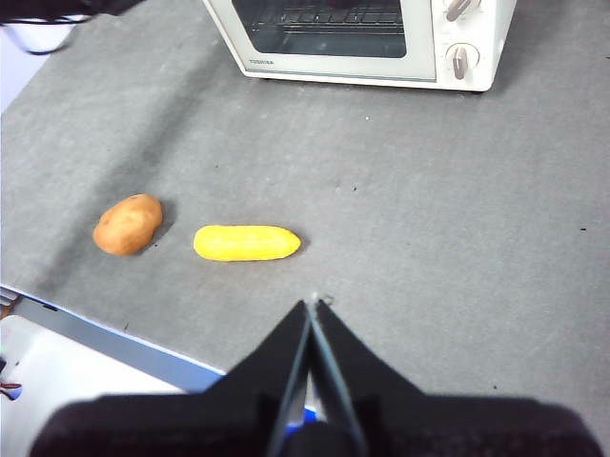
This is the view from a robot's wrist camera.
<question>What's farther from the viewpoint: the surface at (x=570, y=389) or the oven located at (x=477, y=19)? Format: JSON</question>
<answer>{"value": "oven located at (x=477, y=19)"}</answer>
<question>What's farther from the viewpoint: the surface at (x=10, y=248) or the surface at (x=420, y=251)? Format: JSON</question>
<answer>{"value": "surface at (x=10, y=248)"}</answer>
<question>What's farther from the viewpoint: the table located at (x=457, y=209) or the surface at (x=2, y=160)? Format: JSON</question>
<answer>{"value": "surface at (x=2, y=160)"}</answer>
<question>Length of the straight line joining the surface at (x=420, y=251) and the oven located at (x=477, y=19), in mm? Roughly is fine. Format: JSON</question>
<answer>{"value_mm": 247}</answer>
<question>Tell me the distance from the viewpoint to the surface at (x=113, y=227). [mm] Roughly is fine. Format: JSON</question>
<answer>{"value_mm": 547}</answer>
